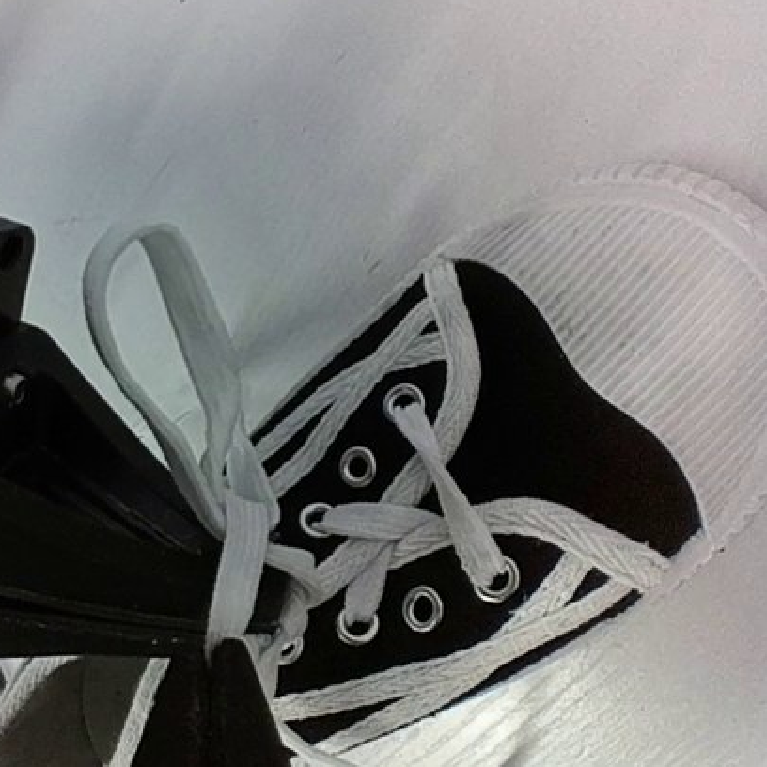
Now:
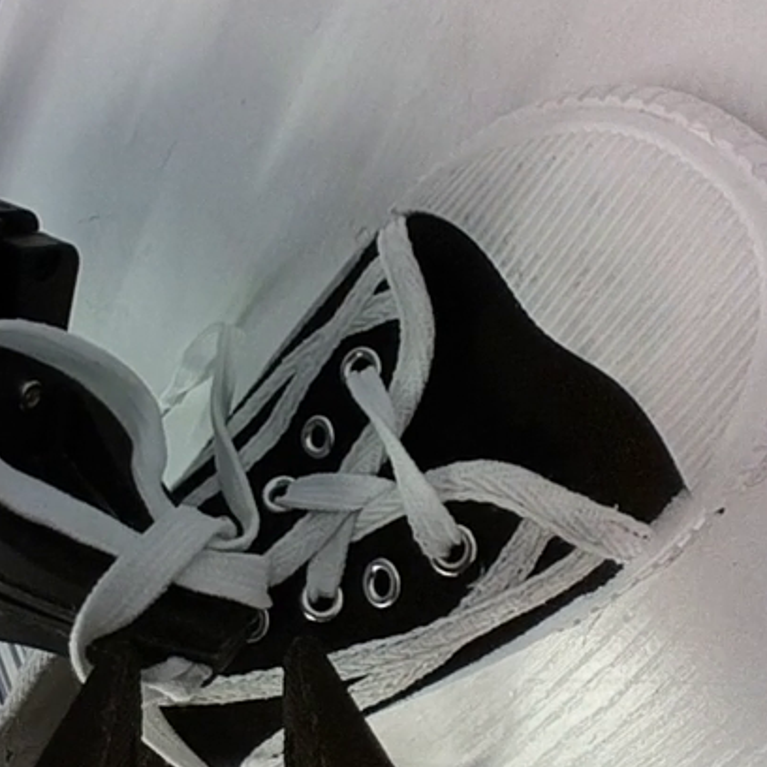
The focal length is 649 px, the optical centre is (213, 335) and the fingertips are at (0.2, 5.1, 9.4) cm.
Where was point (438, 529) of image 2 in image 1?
[486, 559]
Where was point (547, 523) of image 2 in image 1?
[587, 556]
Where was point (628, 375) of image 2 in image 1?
[665, 429]
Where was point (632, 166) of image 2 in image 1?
[681, 245]
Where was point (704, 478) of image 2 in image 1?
[718, 521]
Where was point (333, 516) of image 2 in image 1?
[374, 543]
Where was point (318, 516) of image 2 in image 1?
[359, 542]
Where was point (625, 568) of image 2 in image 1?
[643, 597]
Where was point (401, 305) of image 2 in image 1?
[449, 347]
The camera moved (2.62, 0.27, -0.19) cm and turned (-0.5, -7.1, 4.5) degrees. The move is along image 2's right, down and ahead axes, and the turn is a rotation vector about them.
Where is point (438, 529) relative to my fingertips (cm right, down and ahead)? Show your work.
In image 1: (486, 559)
Lens distortion: too large to triangulate
Estimated depth ≈ 9.6 cm
Right of the camera ≈ 3.6 cm
Down from the camera ≈ 3.1 cm
From the fingertips = (right, down, depth) - fingertips = (3.6, 3.1, 9.6) - (0.2, 5.1, 9.4) = (3.4, -2.0, 0.2) cm
Would closing now pinch that exact spot? maybe
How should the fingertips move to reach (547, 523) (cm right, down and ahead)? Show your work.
In image 1: (587, 556)
Lens distortion: too large to triangulate
Estimated depth ≈ 8.5 cm
Right of the camera ≈ 5.0 cm
Down from the camera ≈ 2.8 cm
From the fingertips = (right, down, depth) - fingertips = (5.0, 2.8, 8.5) - (0.2, 5.1, 9.4) = (4.8, -2.3, -0.9) cm
Would closing now pinch that exact spot? no
